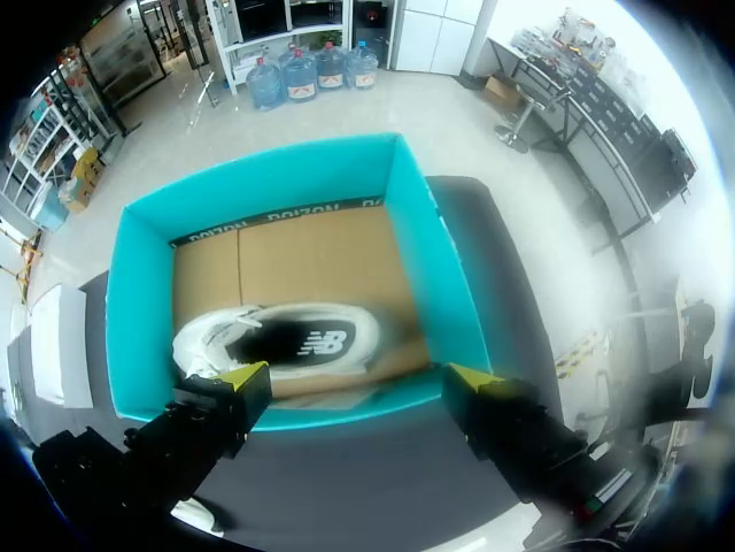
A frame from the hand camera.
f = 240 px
Of the spot at pixel [191, 451] and the shoebox at [419, 246], nearest the camera position is the spot at pixel [191, 451].
In this image, the depth of the spot at pixel [454, 260] is roughly 21.2 centimetres.
Depth-wise, of the spot at pixel [360, 96] and the spot at pixel [242, 303], the nearer is the spot at pixel [242, 303].
Depth comparison of the spot at pixel [388, 191] and the spot at pixel [267, 191]: the farther is the spot at pixel [388, 191].
